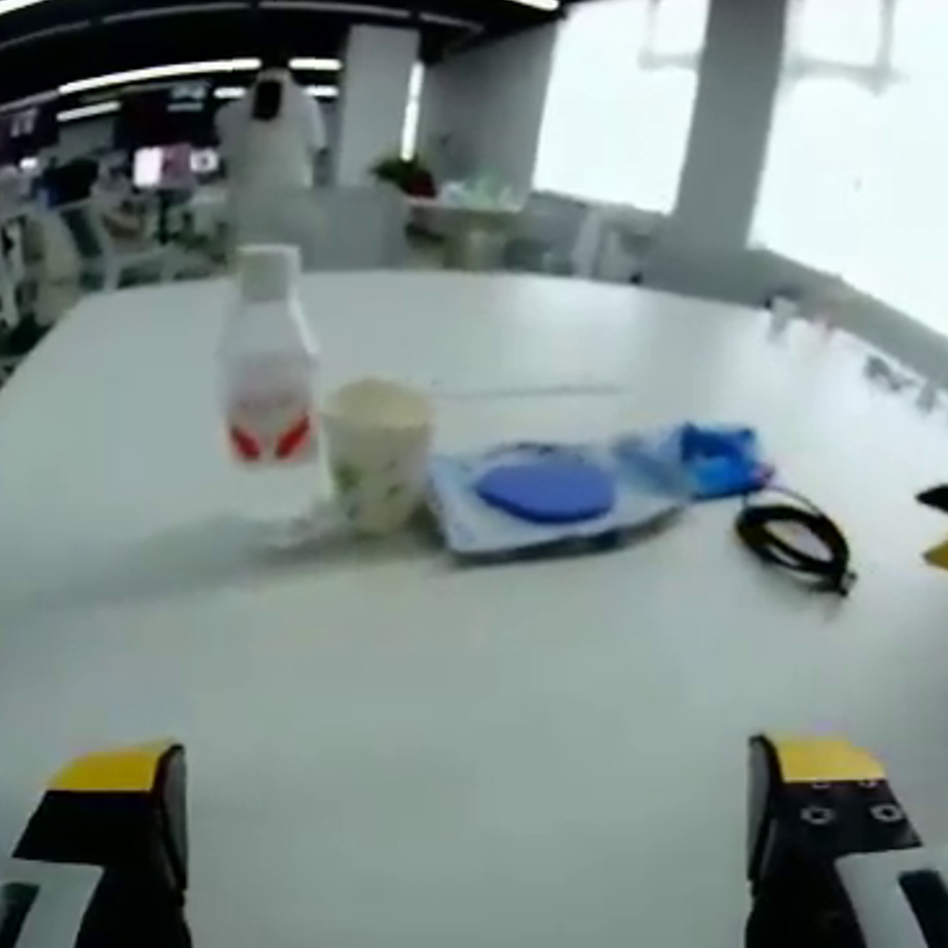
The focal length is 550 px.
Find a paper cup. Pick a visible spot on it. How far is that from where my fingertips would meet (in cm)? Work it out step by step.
Where the fingertips would meet: pixel (442, 725), depth ≈ 12.4 cm
Paper cup: pixel (393, 440), depth ≈ 30.5 cm
Ahead = object depth − fingertip depth = 30.5 − 12.4 = 18.1 cm
Right of the fingertips ≈ -3.1 cm
Down from the fingertips ≈ -9.1 cm
Total distance = √(ahead² + right² + down²) = √(18.1² + (-3.1)² + (-9.1)²) = 20.5 cm
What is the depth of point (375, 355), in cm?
61.4
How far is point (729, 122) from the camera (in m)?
2.195
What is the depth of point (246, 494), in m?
0.369
